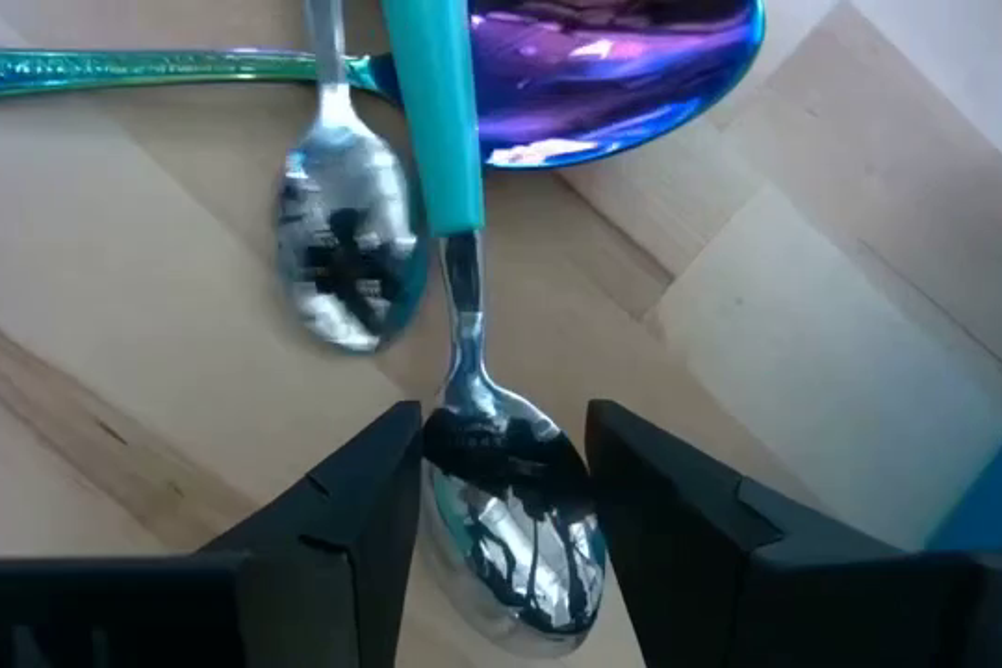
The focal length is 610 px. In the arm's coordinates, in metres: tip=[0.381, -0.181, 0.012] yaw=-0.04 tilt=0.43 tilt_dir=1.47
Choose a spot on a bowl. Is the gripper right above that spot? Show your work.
Bowl: pixel (483, 455)
Spot straight below the gripper: (521, 435)
Gap right in the picture ≈ -0.007 m
Gap up in the picture ≈ -0.003 m
Picture right, in the arm's axes = (cos(yaw), sin(yaw)) = (cos(-0.04), sin(-0.04)) = (0.999, -0.040)
Picture up, in the arm's axes = (-sin(yaw), cos(yaw)) = (0.040, 0.999)
Move = gap right * picture right + gap up * picture up = -0.007 * (0.999, -0.040) + (-0.003) * (0.040, 0.999) = (-0.007, -0.003) m
Goal = tip + move = (0.381, -0.181) + (-0.007, -0.003) = (0.374, -0.184) m
Length of the move = sqrt((-0.007)^2 + (-0.003)^2) = 0.008 m
Lined up (within 0.02 m)? 0.008 < 0.02, so yes
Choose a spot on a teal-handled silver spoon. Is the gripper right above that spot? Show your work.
Teal-handled silver spoon: pixel (509, 520)
Spot straight below the gripper: (521, 435)
Gap right in the picture ≈ -0.002 m
Gap up in the picture ≈ -0.014 m
Picture right, in the arm's axes = (cos(yaw), sin(yaw)) = (cos(-0.04), sin(-0.04)) = (0.999, -0.040)
Picture up, in the arm's axes = (-sin(yaw), cos(yaw)) = (0.040, 0.999)
Move = gap right * picture right + gap up * picture up = -0.002 * (0.999, -0.040) + (-0.014) * (0.040, 0.999) = (-0.003, -0.014) m
Goal = tip + move = (0.381, -0.181) + (-0.003, -0.014) = (0.378, -0.195) m
Length of the move = sqrt((-0.003)^2 + (-0.014)^2) = 0.014 m
Lined up (within 0.02 m)? 0.014 < 0.02, so yes
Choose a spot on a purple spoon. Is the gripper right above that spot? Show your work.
Purple spoon: pixel (615, 75)
Spot straight below the gripper: (521, 435)
Gap right in the picture ≈ 0.017 m
Gap up in the picture ≈ 0.063 m
Picture right, in the arm's axes = (cos(yaw), sin(yaw)) = (cos(-0.04), sin(-0.04)) = (0.999, -0.040)
Picture up, in the arm's axes = (-sin(yaw), cos(yaw)) = (0.040, 0.999)
Move = gap right * picture right + gap up * picture up = 0.017 * (0.999, -0.040) + 0.063 * (0.040, 0.999) = (0.020, 0.062) m
Goal = tip + move = (0.381, -0.181) + (0.020, 0.062) = (0.401, -0.119) m
Length of the move = sqrt(0.020^2 + 0.062^2) = 0.065 m
Lined up (within 0.02 m)? 0.065 >= 0.02, so no
